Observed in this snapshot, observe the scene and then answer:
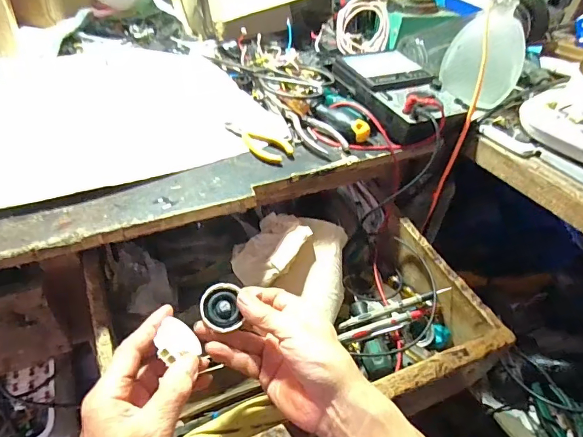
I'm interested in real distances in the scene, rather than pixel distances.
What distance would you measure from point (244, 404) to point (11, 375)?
55.9 centimetres

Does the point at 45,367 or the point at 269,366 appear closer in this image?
the point at 269,366

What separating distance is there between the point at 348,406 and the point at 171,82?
463mm

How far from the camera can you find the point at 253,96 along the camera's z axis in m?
0.562

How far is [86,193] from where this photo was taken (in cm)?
40.0

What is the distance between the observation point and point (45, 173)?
433 mm

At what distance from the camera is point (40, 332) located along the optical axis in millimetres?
442

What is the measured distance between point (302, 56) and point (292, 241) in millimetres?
347

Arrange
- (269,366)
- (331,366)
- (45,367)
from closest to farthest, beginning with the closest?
1. (331,366)
2. (269,366)
3. (45,367)

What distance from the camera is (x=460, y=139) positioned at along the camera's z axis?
0.540 meters

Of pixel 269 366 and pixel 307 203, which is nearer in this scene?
pixel 269 366

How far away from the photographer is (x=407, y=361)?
484mm

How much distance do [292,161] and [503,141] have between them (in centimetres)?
26.1

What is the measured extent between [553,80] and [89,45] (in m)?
0.706

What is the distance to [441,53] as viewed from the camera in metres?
0.581

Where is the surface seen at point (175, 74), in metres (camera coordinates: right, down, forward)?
(-0.168, -0.207, 0.571)

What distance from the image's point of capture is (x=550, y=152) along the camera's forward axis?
1.630 ft

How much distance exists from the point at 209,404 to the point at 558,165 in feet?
1.531

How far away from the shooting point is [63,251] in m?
0.359

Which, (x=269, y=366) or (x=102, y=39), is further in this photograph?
(x=102, y=39)

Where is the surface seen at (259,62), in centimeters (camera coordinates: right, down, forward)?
(-5.1, -23.8, 61.6)

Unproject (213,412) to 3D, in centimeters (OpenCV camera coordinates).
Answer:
(-8.4, 20.5, 43.2)

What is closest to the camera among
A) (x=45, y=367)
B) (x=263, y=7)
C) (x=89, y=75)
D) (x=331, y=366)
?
(x=331, y=366)
